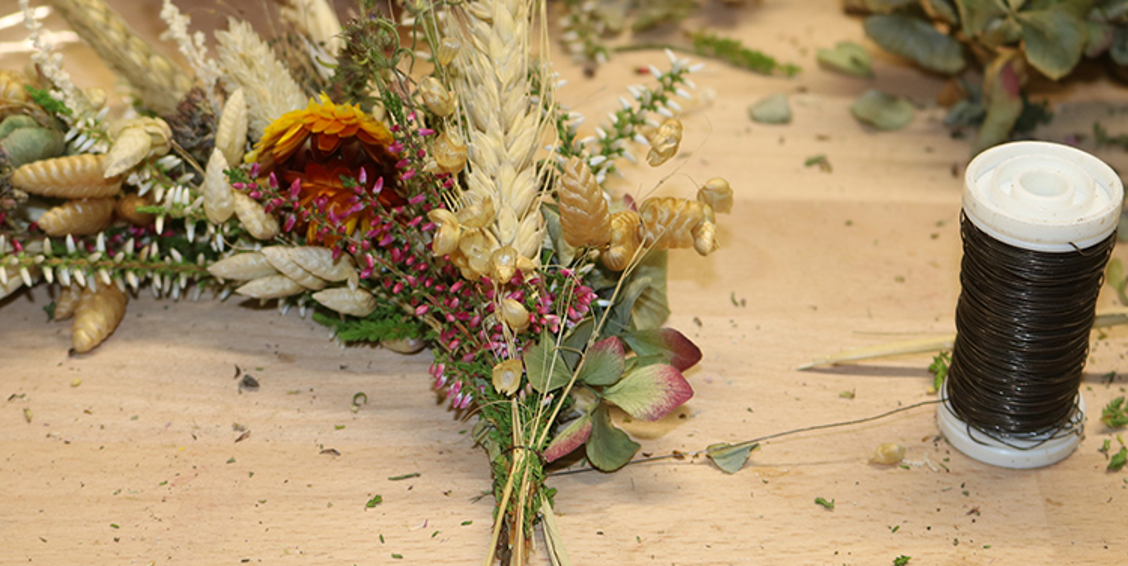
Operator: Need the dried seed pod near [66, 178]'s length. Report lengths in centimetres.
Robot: Roughly 2.7 centimetres
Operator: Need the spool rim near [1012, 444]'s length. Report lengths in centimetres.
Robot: Roughly 3.4 centimetres
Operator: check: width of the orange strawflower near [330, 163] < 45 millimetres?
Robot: Yes
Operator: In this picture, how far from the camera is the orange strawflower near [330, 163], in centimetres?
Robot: Roughly 37.4 centimetres
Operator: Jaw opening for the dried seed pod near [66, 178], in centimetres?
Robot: Roughly 1.1 centimetres
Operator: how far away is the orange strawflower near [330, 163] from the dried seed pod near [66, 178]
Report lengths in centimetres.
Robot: Roughly 7.0 centimetres
